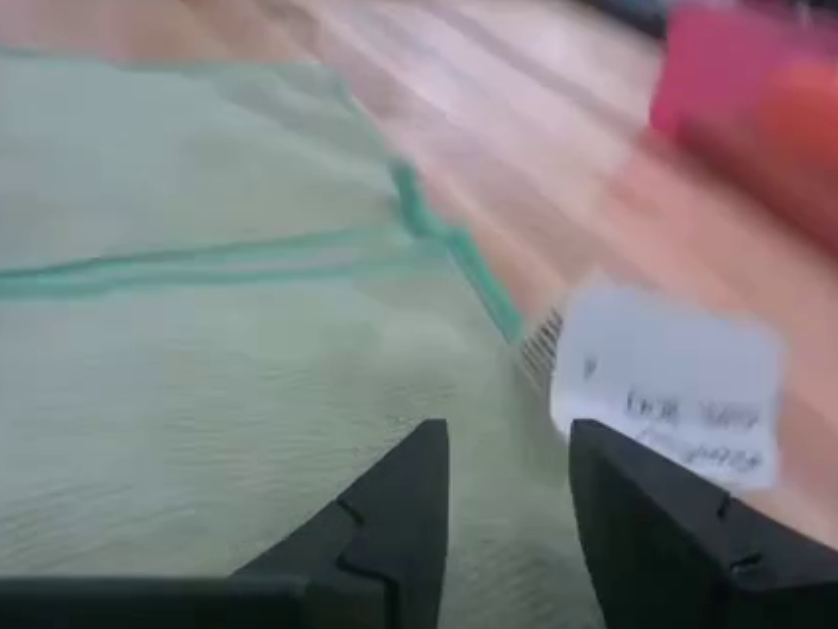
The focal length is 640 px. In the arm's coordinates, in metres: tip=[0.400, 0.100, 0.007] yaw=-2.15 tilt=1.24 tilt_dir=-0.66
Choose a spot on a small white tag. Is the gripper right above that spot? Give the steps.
Small white tag: at (667, 374)
Going straight down, the gripper lands at: (465, 534)
Offset right in the picture ≈ 0.035 m
Offset up in the picture ≈ 0.023 m
Picture right, in the arm's axes = (cos(yaw), sin(yaw)) = (cos(-2.15), sin(-2.15)) = (-0.547, -0.837)
Picture up, in the arm's axes = (-sin(yaw), cos(yaw)) = (0.837, -0.547)
Move = offset right × picture right + offset up × picture up = 0.035 × (-0.547, -0.837) + 0.023 × (0.837, -0.547) = (0.000, -0.042) m
Target = tip + move = (0.400, 0.100) + (0.000, -0.042) = (0.400, 0.058) m
Length of the move = √(0.000² + (-0.042)²) = 0.042 m
Lined up (within 0.02 m)? 0.042 ≥ 0.02, so no
